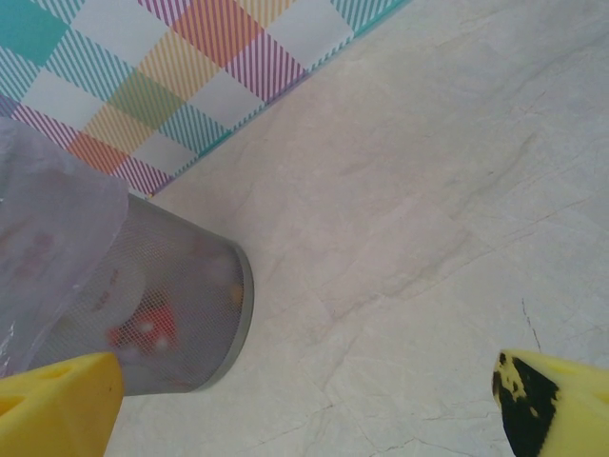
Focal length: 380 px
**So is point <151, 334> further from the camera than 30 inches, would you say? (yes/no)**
No.

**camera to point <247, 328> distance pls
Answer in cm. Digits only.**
45.0

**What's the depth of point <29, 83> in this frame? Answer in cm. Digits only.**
53.7

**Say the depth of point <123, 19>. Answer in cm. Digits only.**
47.1

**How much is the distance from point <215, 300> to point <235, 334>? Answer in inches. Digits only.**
2.0

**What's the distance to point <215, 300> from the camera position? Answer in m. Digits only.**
0.423

